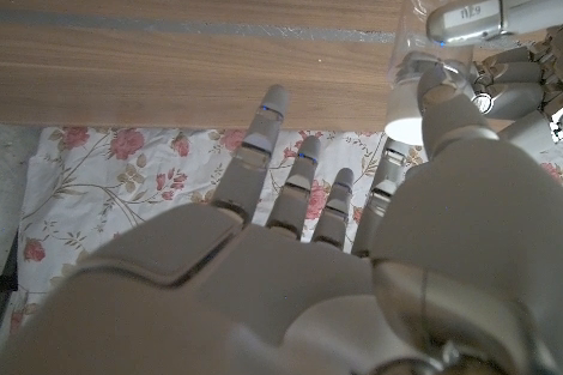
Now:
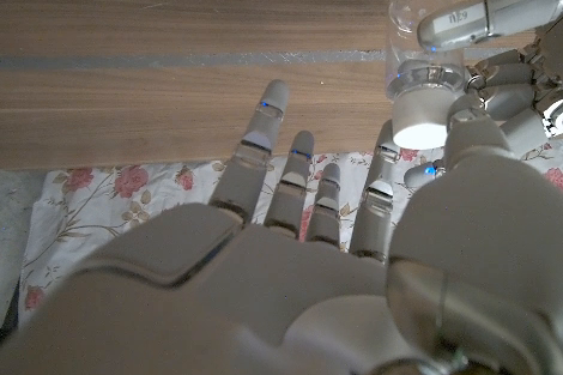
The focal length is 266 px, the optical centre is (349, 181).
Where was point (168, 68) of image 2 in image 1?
[164, 34]
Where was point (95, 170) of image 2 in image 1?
[90, 130]
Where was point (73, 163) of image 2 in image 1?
[68, 121]
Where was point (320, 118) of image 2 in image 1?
[317, 95]
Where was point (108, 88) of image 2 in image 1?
[103, 48]
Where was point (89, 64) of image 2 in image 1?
[83, 23]
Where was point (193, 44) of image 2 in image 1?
[190, 11]
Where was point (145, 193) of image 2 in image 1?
[141, 156]
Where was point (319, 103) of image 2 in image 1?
[316, 80]
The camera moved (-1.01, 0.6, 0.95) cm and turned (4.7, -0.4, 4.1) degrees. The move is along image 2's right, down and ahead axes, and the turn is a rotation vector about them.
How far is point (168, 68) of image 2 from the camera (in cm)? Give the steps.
Match in image 1: (164, 34)
Lens distortion: small, but non-square pixels can throw off triangulation
Estimated depth ≈ 32.8 cm
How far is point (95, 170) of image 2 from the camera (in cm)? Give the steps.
Match in image 1: (90, 130)
Lens distortion: small
Corrected for the turn = (90, 130) rotated by (-4.7, 0.4, -4.1) degrees = (94, 171)
Parallax in x = 94 - 95 = -1 px, too small to triangulate
Estimated depth ≈ 51.0 cm
